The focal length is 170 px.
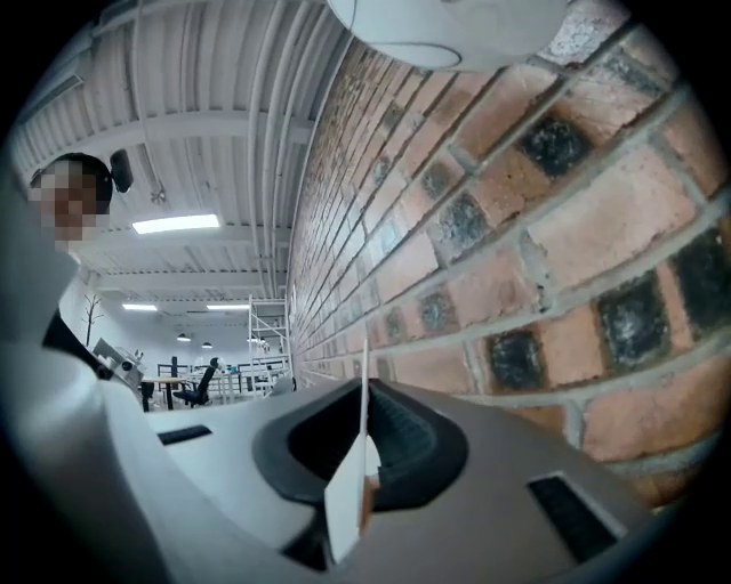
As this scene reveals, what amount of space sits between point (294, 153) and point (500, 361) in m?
2.231

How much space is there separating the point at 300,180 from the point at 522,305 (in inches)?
72.26

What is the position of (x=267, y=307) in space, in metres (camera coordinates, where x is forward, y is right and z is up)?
(3.076, -1.883, -0.376)

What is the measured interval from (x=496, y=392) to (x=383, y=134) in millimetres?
379

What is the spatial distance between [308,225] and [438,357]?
920 mm

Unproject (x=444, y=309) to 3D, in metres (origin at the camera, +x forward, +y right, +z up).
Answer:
(0.156, 0.077, -0.021)

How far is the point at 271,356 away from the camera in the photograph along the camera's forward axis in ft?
7.882

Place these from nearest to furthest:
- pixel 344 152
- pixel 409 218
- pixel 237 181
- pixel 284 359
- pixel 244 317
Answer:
pixel 409 218 → pixel 344 152 → pixel 237 181 → pixel 284 359 → pixel 244 317

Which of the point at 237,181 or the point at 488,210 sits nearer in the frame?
the point at 488,210

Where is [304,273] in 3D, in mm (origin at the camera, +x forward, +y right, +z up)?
(993, -361, 89)

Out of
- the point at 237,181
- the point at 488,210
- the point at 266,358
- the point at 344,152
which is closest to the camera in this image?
the point at 488,210

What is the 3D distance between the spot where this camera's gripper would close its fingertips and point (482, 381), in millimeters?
107

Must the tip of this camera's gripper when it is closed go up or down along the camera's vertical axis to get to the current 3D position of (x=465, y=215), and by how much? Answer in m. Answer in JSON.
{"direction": "up", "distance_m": 0.117}

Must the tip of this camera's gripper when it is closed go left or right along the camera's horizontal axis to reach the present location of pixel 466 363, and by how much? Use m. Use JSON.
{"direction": "right", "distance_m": 0.096}

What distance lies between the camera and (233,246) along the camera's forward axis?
2.603 metres

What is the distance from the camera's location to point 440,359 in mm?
158

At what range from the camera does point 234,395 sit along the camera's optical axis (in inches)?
128.82

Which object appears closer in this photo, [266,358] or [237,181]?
[237,181]

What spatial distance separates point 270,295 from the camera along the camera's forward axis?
153.18 inches

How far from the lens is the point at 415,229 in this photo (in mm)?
191

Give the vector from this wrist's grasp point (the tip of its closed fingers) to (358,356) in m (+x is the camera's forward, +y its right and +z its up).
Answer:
(0.224, -0.007, -0.084)

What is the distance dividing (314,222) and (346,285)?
0.486m

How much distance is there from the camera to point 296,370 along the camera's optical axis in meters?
1.904

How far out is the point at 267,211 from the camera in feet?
5.665

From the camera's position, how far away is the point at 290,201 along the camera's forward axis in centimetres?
209.7

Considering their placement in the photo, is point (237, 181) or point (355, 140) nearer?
point (355, 140)

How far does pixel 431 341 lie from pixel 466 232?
113 millimetres
